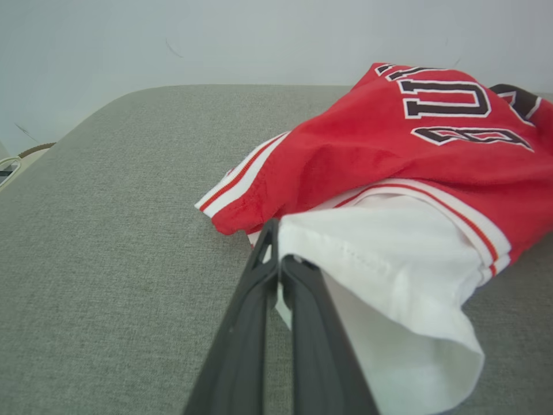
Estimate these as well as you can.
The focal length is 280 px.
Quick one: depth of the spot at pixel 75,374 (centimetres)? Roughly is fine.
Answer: around 14 centimetres
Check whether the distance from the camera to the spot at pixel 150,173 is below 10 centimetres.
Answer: no
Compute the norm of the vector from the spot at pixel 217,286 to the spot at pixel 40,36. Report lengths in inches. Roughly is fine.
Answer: around 26 inches
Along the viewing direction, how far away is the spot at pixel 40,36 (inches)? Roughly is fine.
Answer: around 20 inches
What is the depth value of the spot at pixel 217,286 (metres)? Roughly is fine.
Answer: around 0.17 metres
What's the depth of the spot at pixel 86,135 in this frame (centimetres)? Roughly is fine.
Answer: around 32 centimetres
